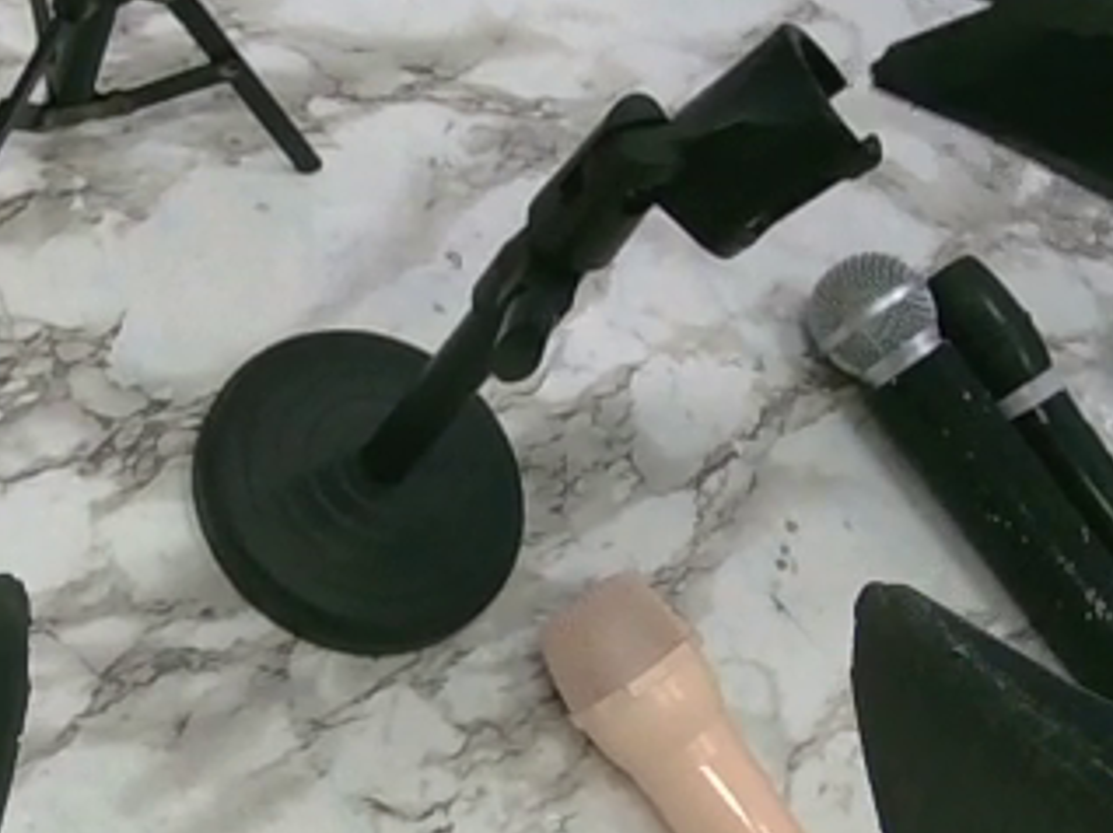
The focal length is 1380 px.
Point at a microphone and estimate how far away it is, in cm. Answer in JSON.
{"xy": [876, 327], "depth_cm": 55.1}
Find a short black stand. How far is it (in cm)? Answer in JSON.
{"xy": [362, 512], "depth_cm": 43.5}
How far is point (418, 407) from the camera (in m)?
0.400
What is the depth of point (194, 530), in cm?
42.7
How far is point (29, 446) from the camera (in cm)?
41.6
